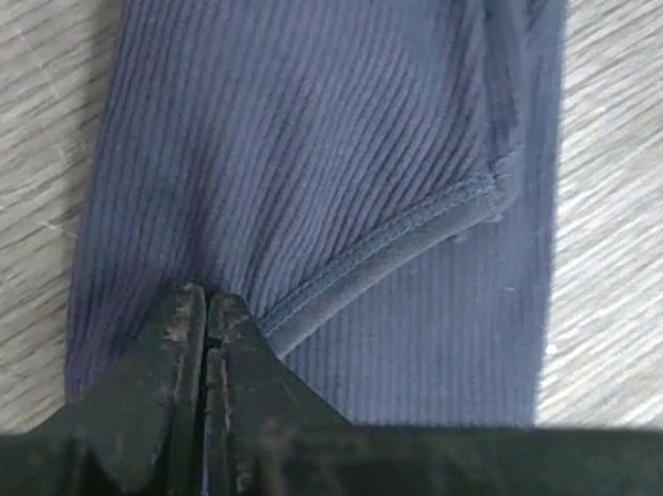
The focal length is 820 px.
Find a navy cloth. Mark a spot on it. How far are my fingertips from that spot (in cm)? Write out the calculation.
Where the fingertips would meet: at (201, 308), depth ≈ 14.9 cm
Navy cloth: at (330, 129), depth ≈ 15.6 cm
Ahead = object depth − fingertip depth = 15.6 − 14.9 = 0.7 cm
Right of the fingertips ≈ 2.4 cm
Down from the fingertips ≈ -3.3 cm
Distance = √(ahead² + right² + down²) = √(0.7² + 2.4² + (-3.3)²) = 4.1 cm
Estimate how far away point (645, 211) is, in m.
0.181
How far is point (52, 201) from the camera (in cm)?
15.3
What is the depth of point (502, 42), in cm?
15.9
